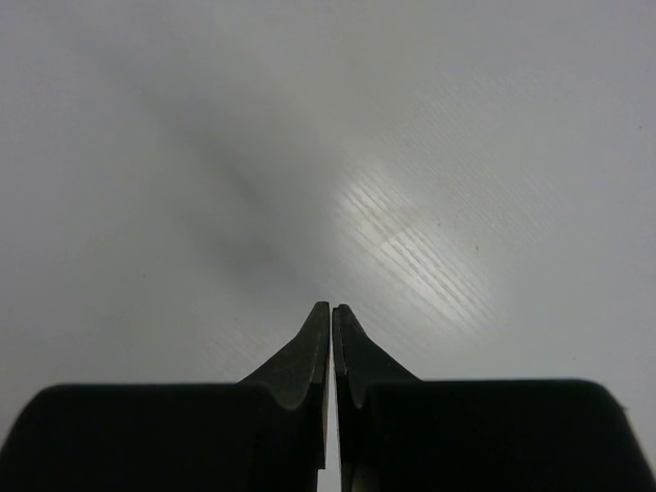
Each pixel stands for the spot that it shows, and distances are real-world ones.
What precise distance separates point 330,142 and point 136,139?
12.0cm

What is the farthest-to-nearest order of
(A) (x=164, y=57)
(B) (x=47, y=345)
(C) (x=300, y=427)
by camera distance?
(B) (x=47, y=345) → (A) (x=164, y=57) → (C) (x=300, y=427)

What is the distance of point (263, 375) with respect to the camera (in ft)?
0.275

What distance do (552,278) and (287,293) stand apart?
0.585 ft

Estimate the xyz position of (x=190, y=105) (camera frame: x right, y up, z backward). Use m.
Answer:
(-0.084, 0.086, -0.254)

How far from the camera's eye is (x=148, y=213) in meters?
0.262

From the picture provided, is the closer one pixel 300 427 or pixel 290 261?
pixel 300 427

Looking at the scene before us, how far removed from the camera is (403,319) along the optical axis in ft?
0.897

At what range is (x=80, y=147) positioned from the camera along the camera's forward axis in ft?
0.842

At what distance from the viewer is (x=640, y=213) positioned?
0.876 ft

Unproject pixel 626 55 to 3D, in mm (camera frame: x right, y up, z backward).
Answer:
(189, 121, -254)

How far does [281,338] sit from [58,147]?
183mm

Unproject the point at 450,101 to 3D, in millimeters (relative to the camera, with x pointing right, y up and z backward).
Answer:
(77, 91, -256)

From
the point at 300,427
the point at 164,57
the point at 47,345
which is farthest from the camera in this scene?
the point at 47,345

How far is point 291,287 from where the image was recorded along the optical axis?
269 millimetres

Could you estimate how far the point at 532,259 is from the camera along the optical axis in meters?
0.270

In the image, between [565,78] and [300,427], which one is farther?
[565,78]

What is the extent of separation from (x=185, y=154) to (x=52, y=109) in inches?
3.30

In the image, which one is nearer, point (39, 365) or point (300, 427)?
point (300, 427)

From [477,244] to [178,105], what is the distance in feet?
0.684

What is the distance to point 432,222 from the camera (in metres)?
0.266

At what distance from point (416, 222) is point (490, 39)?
0.122 metres

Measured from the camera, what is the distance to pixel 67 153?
0.257m
